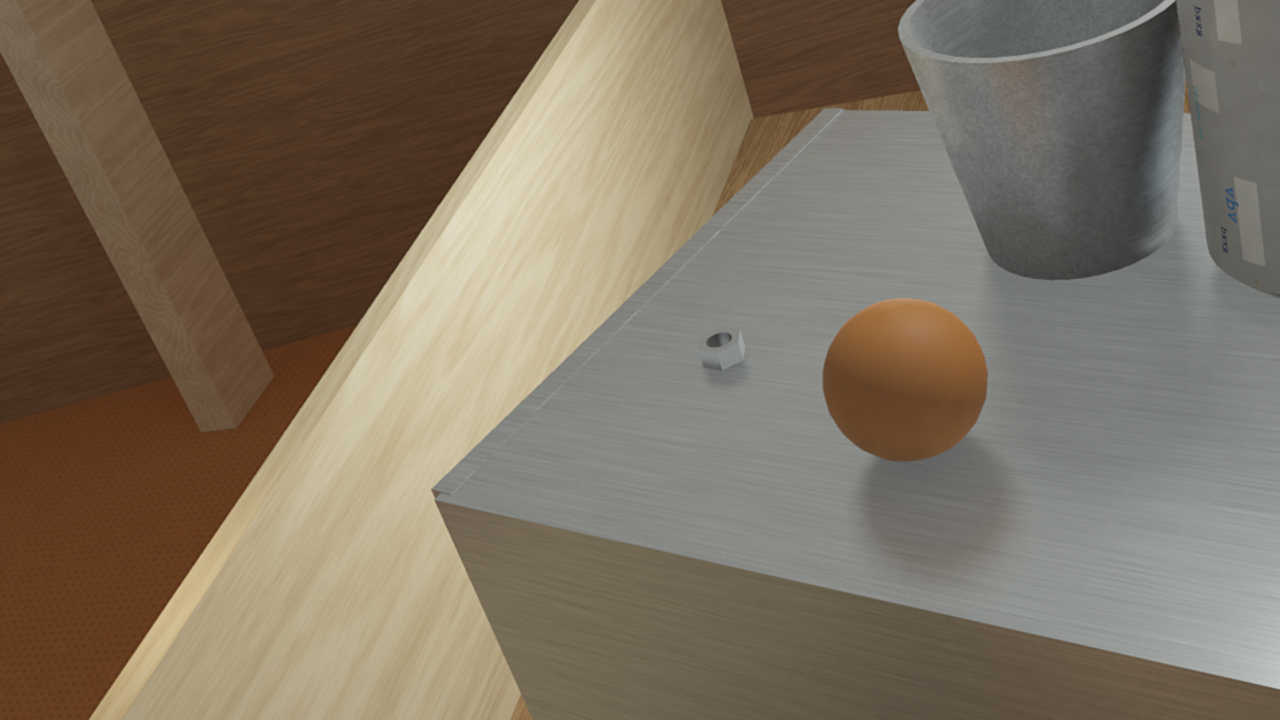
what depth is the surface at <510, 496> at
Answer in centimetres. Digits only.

46.8

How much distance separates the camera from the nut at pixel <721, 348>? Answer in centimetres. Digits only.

48.9

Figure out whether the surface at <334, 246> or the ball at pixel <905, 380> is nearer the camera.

ball at pixel <905, 380>

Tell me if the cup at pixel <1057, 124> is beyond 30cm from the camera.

yes

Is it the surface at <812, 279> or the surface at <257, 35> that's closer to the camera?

surface at <812, 279>

